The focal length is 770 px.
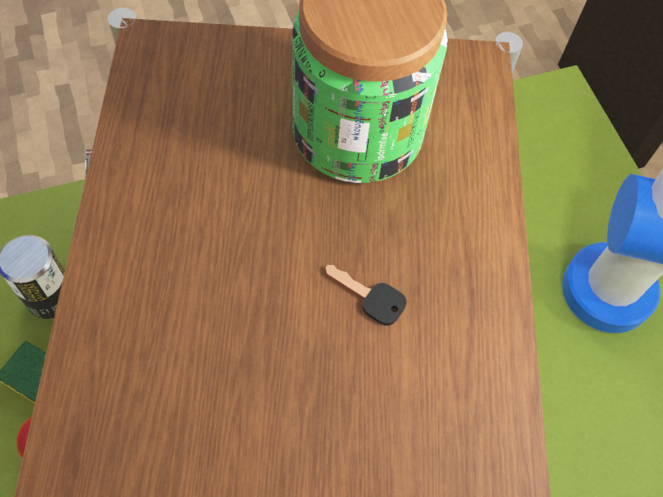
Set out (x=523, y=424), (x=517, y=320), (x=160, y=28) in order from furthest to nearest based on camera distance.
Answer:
(x=160, y=28), (x=517, y=320), (x=523, y=424)

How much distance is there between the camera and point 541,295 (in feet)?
3.544

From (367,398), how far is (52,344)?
6.60 inches

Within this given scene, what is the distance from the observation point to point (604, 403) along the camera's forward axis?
1.010 meters

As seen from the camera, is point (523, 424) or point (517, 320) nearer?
point (523, 424)

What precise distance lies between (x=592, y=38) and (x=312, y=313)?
2109 millimetres

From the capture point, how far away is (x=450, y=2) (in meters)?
2.600

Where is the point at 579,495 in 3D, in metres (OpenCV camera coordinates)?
(0.308, 0.307, 0.954)

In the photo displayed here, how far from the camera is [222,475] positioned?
1.234 ft

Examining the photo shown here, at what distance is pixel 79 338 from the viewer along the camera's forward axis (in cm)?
40.6

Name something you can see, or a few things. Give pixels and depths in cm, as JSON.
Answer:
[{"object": "jar", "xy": [365, 83], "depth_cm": 38.0}, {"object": "can", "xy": [33, 273], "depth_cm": 92.6}, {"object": "key", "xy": [373, 297], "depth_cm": 42.1}]

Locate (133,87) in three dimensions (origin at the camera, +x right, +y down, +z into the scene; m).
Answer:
(-0.125, -0.102, 0.485)

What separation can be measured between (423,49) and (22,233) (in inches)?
34.11

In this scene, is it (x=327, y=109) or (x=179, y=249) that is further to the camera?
(x=179, y=249)

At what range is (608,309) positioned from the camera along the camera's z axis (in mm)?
1036

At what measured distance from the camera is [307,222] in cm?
44.5

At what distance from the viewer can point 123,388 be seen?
39.4cm

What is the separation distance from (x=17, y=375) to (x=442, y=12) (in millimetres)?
787
